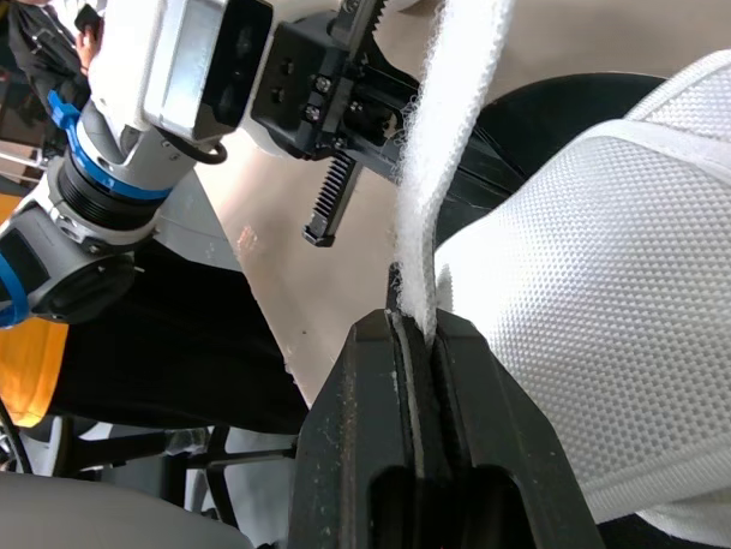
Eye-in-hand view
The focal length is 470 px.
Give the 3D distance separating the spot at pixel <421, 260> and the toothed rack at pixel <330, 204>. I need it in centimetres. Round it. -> approximately 12 cm
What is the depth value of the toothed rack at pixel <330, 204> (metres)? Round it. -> approximately 0.20 m
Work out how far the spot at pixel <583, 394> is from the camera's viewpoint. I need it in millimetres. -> approximately 100 mm
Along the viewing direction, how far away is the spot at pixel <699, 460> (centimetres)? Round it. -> approximately 8 cm
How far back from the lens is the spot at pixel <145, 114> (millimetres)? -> approximately 133 mm
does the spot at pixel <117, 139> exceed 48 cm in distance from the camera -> no
